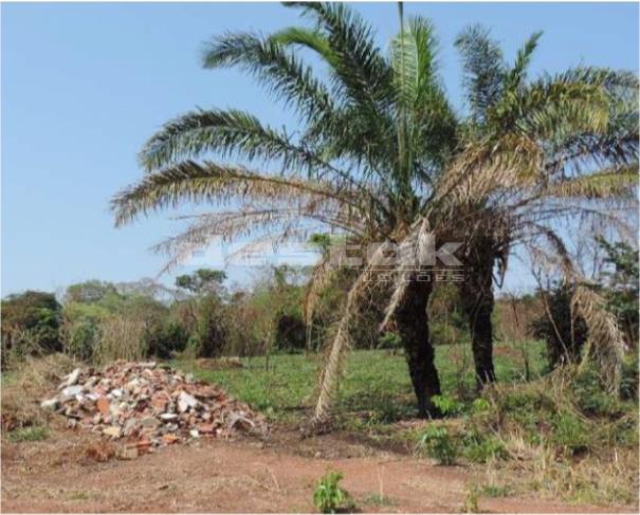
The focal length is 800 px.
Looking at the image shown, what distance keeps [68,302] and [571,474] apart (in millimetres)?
22147

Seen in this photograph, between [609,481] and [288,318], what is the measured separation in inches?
621

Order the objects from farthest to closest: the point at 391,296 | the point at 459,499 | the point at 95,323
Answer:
the point at 95,323 > the point at 391,296 > the point at 459,499

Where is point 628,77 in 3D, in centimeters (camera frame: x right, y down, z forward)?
(469, -273, 1211)

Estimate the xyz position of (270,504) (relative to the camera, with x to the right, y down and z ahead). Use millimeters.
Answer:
(-444, 2208, 7121)

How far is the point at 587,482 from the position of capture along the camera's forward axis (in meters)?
8.26

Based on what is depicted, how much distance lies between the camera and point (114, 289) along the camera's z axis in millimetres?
34719

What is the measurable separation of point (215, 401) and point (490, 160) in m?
5.57

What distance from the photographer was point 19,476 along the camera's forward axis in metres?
9.02

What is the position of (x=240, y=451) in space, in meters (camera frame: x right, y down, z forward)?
(-1.03, 2.51, 10.35)

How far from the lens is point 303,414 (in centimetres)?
1323

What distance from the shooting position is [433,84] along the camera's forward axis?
12859mm

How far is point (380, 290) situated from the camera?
38.9 ft

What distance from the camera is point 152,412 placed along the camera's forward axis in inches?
460

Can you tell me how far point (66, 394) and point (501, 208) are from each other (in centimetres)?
737

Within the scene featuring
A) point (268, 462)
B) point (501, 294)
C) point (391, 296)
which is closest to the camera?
point (268, 462)

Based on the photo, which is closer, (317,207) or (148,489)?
(148,489)

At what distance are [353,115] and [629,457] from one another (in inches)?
247

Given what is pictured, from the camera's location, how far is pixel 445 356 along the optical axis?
68.3 feet

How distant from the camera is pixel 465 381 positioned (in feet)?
49.3

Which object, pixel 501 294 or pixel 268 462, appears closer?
pixel 268 462

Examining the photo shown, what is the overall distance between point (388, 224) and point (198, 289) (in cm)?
1509

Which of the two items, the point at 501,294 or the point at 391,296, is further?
the point at 501,294
